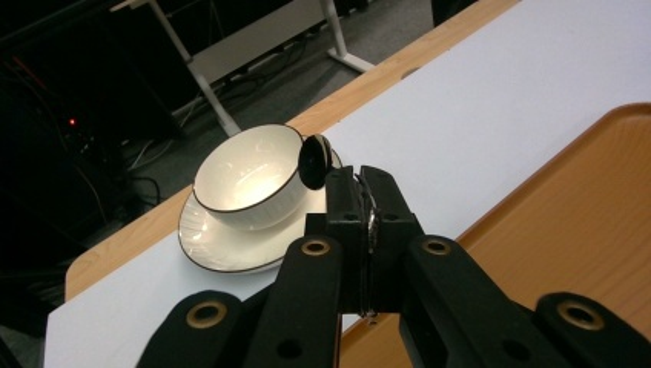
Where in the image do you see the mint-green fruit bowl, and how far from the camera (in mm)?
The camera can't see the mint-green fruit bowl from here.

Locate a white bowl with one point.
(x=244, y=174)

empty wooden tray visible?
yes

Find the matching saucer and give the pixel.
(x=218, y=253)

